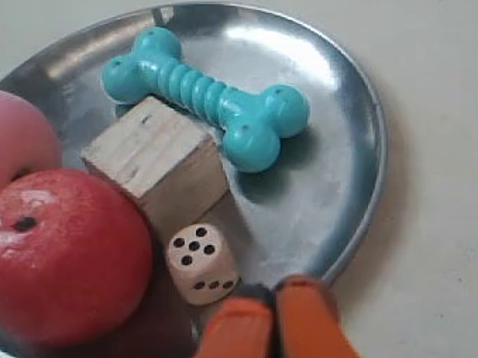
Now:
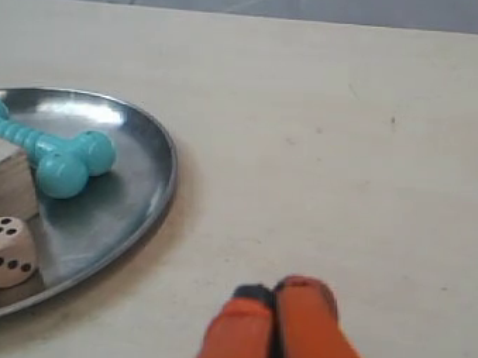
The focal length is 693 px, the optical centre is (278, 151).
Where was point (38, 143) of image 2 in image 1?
[221, 100]
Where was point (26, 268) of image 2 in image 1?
[227, 285]
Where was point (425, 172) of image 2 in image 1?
out of view
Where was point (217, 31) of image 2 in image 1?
out of view
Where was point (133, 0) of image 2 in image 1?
out of view
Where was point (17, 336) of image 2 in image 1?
out of view
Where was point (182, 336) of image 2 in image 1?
out of view
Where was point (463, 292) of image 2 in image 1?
out of view
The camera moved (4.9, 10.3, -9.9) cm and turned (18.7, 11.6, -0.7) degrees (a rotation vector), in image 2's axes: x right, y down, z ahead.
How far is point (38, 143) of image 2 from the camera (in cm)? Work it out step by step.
Same point in image 1: (221, 100)
Lens distortion: small
Without the rotation = (221, 100) rotated by (-18.7, -11.6, 0.7) degrees = (69, 332)
Disparity in y = 332 − 143 = 189 px
Pixels from centre = 332 − 151 = 181 px
Depth = (focal length × move down − pixels from centre × move ahead) / disparity = (693 × 10.3 − 181 × (-9.9)) / 189 = (7137.9 − (-1791.9)) / 189 = 8929.8 / 189 = 47.2 cm
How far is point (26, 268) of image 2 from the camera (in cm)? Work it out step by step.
Same point in image 1: (227, 285)
Lens distortion: small
Without the rotation = (227, 285) rotated by (-18.7, -11.6, 0.7) degrees = (60, 556)
Disparity in y = 556 − 268 = 288 px
Pixels from centre = 556 − 151 = 405 px
Depth = (focal length × move down − pixels from centre × move ahead) / disparity = (693 × 10.3 − 405 × (-9.9)) / 288 = (7137.9 − (-4009.5)) / 288 = 11147.4 / 288 = 38.7 cm
